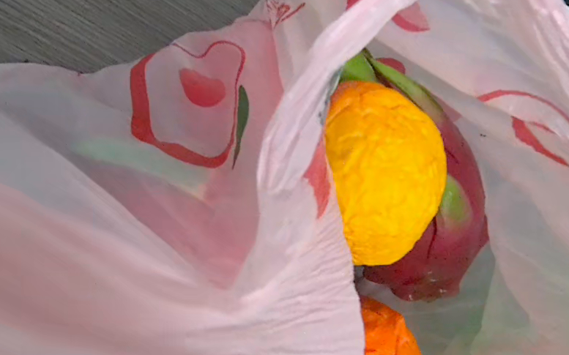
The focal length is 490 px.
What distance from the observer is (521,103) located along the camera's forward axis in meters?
0.180

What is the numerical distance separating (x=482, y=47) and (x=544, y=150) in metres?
0.046

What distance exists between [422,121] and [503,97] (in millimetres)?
28

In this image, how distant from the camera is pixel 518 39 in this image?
165 mm

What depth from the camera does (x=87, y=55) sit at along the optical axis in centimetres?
25.9

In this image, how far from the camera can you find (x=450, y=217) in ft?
0.722

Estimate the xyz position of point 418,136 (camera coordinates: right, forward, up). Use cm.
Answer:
(5.0, 19.2, 1.3)

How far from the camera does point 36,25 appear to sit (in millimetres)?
249

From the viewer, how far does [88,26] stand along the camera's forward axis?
0.867 feet

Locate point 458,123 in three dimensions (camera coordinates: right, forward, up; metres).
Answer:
(0.067, 0.199, 0.018)

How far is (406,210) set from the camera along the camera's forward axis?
0.628 feet

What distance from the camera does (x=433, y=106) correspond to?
7.92 inches
